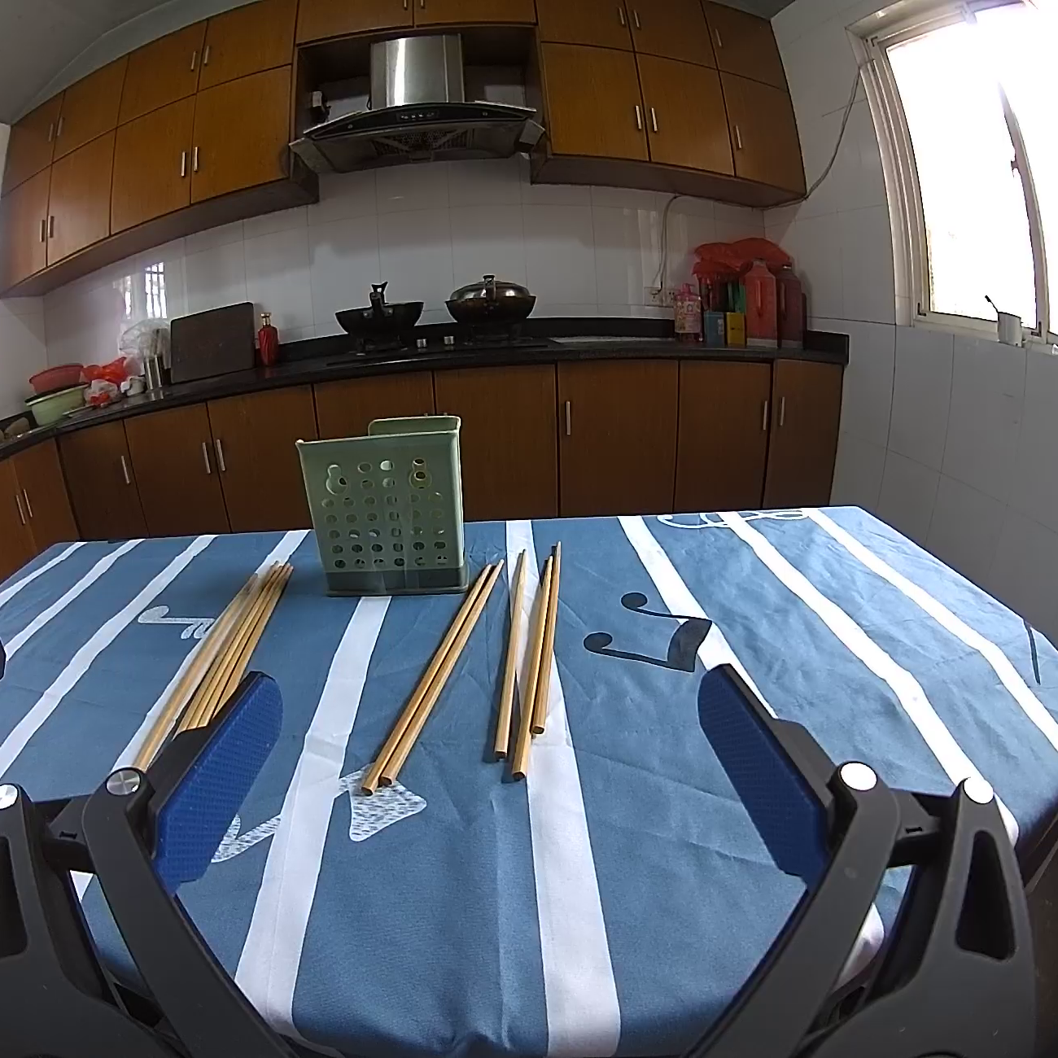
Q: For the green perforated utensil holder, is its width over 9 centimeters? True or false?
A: true
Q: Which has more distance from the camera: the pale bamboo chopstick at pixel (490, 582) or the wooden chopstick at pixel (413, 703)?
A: pale bamboo chopstick
